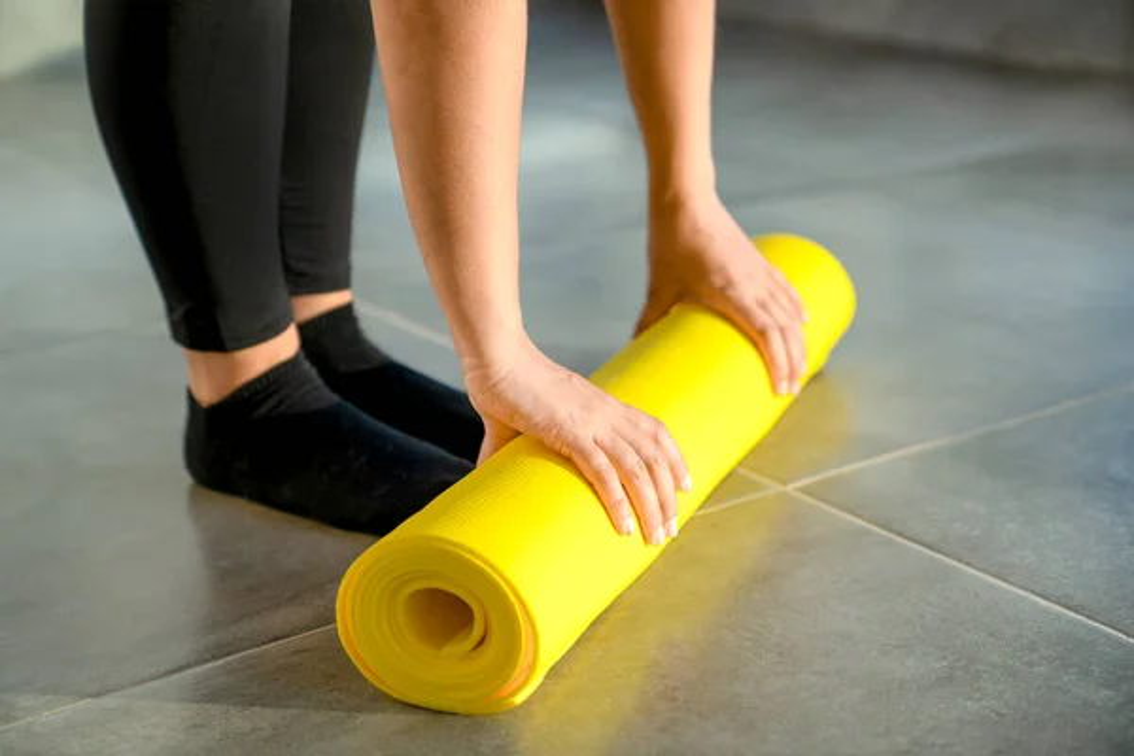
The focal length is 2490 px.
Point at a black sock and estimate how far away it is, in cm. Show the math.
Pixel: (314, 454)
Edge pixels: (189, 420), (450, 484)
Size in pixels = sqrt((450 - 189)**2 + (484 - 420)**2) = 269 px
Real size ~ 22.5 cm
Distance from the camera = focal length * real size / size in pixels = 2490 * 22.5 / 269 = 208.3 cm
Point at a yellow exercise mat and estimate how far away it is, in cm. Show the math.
Pixel: (552, 522)
Edge pixels: (371, 681), (840, 269)
Size in pixels = sqrt((840 - 371)**2 + (681 - 269)**2) = 624 px
Real size ~ 44.5 cm
Distance from the camera = focal length * real size / size in pixels = 2490 * 44.5 / 624 = 177.6 cm
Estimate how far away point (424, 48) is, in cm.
178.5
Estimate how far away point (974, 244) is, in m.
2.860
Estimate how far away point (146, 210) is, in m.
2.027
